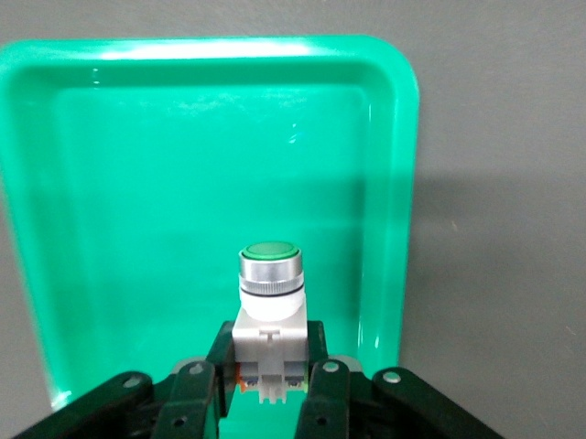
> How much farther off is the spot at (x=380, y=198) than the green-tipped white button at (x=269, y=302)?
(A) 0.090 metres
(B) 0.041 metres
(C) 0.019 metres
A
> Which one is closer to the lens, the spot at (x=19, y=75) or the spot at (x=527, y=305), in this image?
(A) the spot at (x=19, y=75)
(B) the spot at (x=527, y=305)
A
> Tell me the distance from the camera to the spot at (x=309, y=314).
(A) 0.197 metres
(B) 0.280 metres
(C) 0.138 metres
B
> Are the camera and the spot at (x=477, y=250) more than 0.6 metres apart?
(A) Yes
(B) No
B
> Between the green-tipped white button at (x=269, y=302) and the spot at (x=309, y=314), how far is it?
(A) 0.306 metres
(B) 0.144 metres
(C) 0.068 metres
B
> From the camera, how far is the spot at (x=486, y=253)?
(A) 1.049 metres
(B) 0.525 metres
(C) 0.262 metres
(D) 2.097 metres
C
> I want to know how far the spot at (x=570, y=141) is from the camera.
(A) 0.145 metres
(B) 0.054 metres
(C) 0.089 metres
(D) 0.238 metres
D
